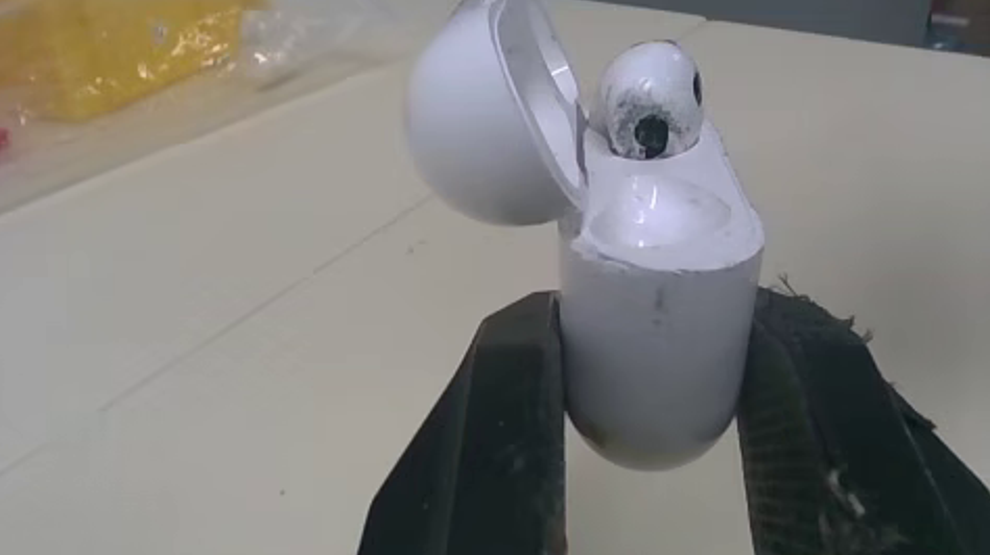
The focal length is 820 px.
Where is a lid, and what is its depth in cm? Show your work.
Location: (493, 119)
Edge pixels: (451, 19), (540, 222)
Span in the image = sqrt((540 - 451)^2 + (222 - 19)^2) = 222 px
True span: about 2.1 cm
Distance = focal length * true span / span in the image = 820 * 2.1 / 222 = 7.8 cm
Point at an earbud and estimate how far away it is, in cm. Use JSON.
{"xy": [648, 109], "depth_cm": 8.2}
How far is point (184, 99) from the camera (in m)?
0.480
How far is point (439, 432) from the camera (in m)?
0.070
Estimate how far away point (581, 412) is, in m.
0.086
